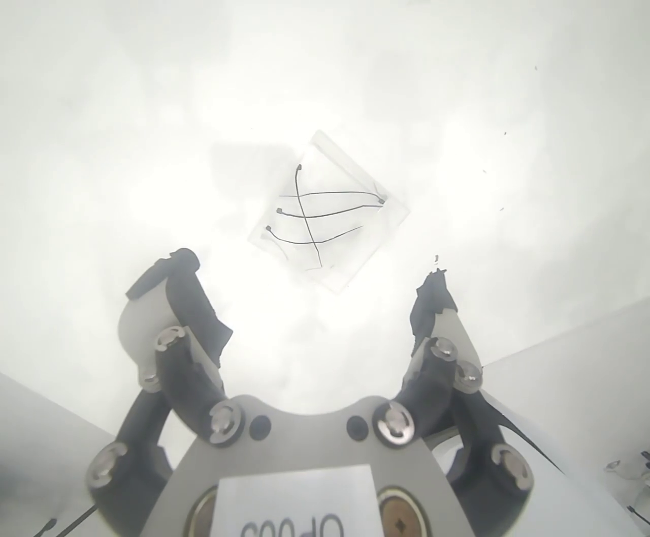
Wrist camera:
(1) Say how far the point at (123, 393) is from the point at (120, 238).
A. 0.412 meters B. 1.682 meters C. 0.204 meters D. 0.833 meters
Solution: C. 0.204 meters
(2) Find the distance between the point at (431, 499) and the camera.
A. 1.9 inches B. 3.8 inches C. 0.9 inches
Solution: A. 1.9 inches
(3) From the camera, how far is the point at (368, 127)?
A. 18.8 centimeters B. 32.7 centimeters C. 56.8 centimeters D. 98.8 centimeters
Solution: A. 18.8 centimeters
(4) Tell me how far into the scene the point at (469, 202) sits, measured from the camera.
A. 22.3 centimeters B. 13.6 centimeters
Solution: A. 22.3 centimeters
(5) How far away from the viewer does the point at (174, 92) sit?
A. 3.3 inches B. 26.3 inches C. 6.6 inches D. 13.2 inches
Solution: C. 6.6 inches
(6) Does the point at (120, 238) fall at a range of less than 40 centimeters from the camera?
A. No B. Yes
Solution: B. Yes
